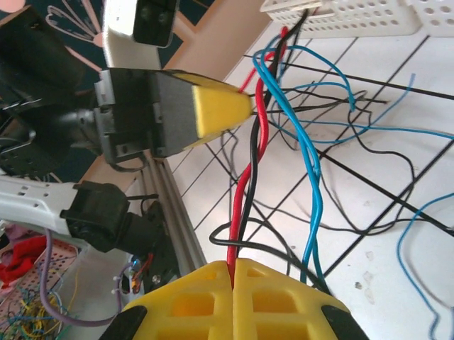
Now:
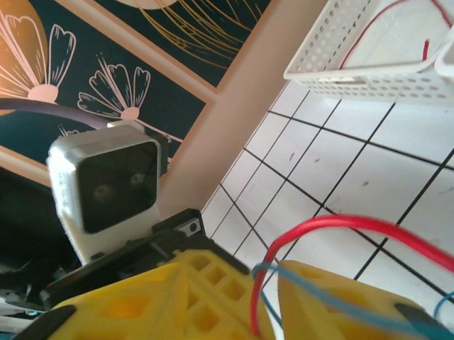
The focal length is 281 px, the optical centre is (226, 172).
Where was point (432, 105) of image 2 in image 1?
[387, 36]
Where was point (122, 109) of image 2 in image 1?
[95, 32]
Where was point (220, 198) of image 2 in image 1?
hidden
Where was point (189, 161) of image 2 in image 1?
hidden
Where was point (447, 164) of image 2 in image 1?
[390, 83]
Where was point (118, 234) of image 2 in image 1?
moved
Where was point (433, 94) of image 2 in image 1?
[388, 21]
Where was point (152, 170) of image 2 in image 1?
moved
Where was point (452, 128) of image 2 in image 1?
[399, 54]
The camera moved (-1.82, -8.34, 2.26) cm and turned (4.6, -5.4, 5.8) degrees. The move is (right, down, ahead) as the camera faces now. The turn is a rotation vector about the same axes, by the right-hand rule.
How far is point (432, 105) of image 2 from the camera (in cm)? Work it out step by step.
Same point in image 1: (387, 36)
Lens distortion: small
With the camera's turn undone = (387, 36) rotated by (-4.6, 5.4, -5.8) degrees = (403, 39)
Shift in y = 39 - 105 = -66 px
Pixels from centre = 39 - 172 = -133 px
Depth = (focal length * move down - pixels from centre * move ahead) / shift = (281 * (-8.34) - (-133) * 2.26) / (-66) = (-2343.54 - (-300.58)) / (-66) = -2042.96 / (-66) = 31.0 cm
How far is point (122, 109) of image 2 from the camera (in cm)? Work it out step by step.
Same point in image 1: (95, 32)
Lens distortion: small
With the camera's turn undone = (95, 32) rotated by (-4.6, 5.4, -5.8) degrees = (118, 75)
Shift in y = 75 - 109 = -34 px
Pixels from centre = 75 - 172 = -97 px
Depth = (focal length * move down - pixels from centre * move ahead) / shift = (281 * (-8.34) - (-97) * 2.26) / (-34) = (-2343.54 - (-219.22)) / (-34) = -2124.32 / (-34) = 62.5 cm
